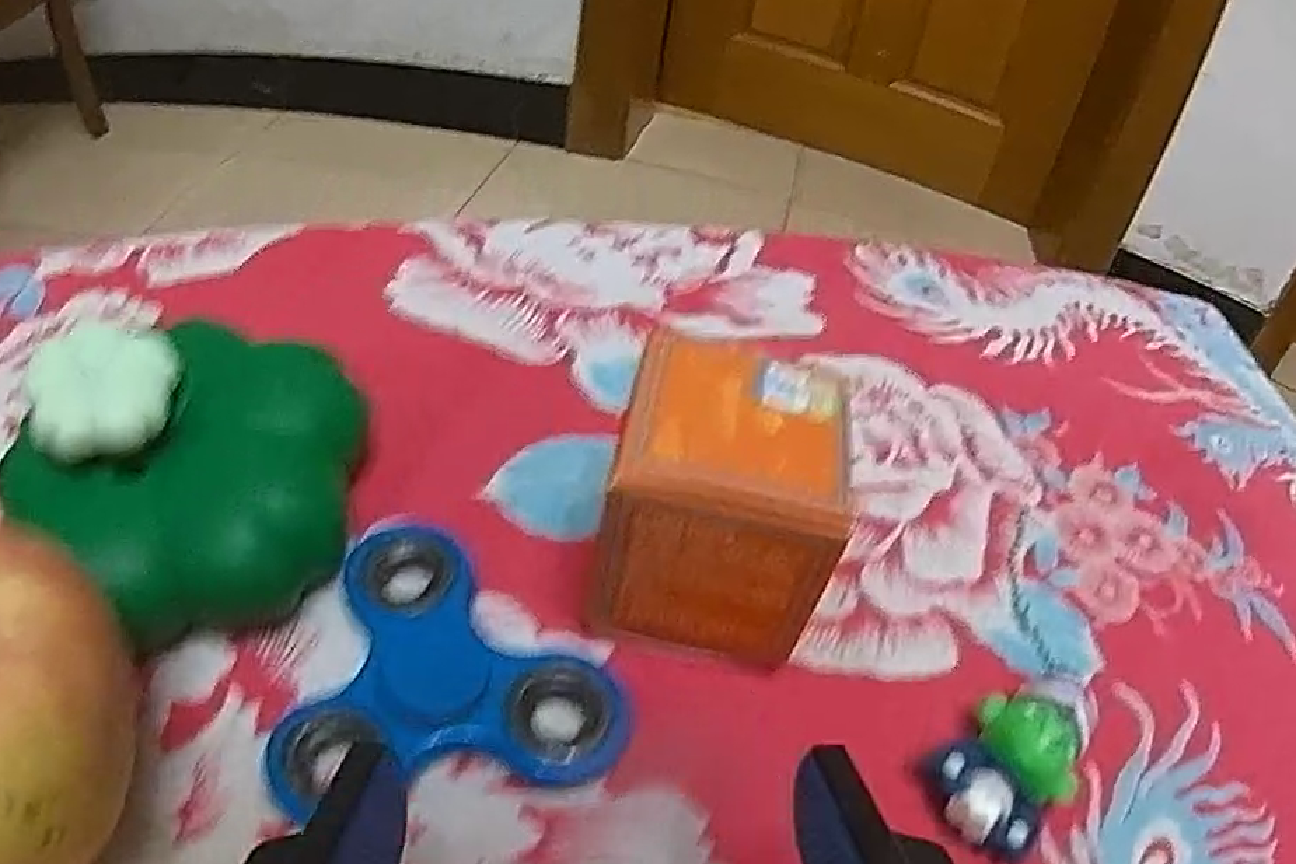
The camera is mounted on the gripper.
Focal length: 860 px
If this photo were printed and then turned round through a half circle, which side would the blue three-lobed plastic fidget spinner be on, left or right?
Right
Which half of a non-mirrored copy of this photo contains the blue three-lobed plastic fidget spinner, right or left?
Left
